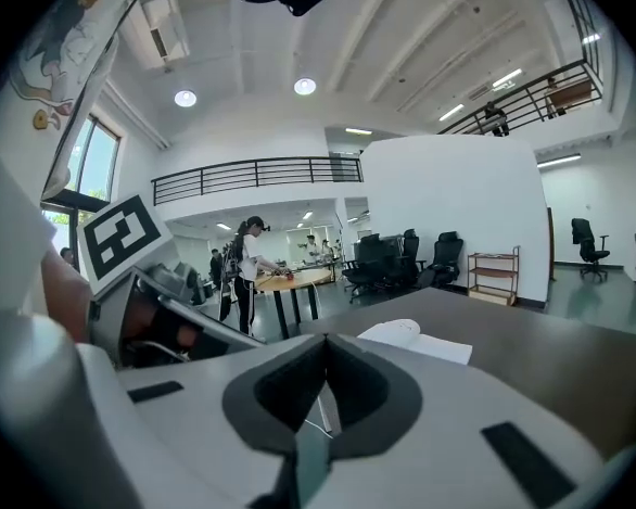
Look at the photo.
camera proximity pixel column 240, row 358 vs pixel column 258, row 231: pixel column 240, row 358
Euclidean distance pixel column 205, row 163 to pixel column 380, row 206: 4.94 m
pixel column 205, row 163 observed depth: 3.75 m
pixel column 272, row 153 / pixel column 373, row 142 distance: 2.78 m
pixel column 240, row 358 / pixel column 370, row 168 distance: 4.93 m
